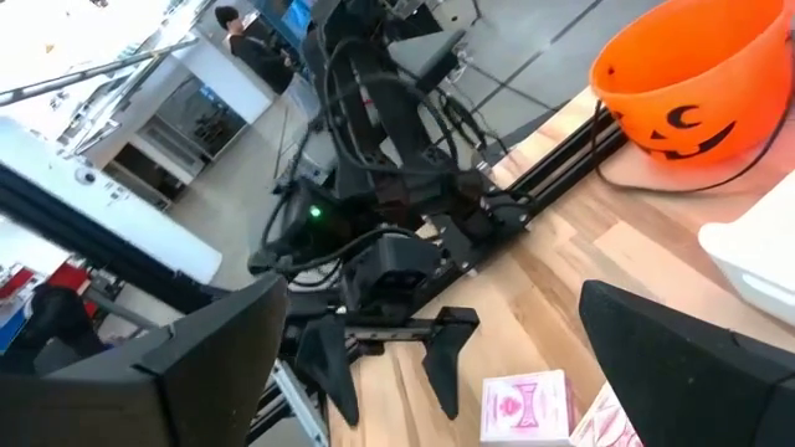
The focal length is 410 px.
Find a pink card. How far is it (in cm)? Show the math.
Location: (526, 417)
Edge pixels: (482, 407), (570, 407)
Apparent size = 570 - 482 = 88 px
Real size ~ 9.3 cm
Distance = focal length * real size / apparent size = 410 * 9.3 / 88 = 43.3 cm
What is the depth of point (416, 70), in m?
0.952
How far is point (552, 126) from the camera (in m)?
0.708
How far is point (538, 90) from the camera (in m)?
2.459
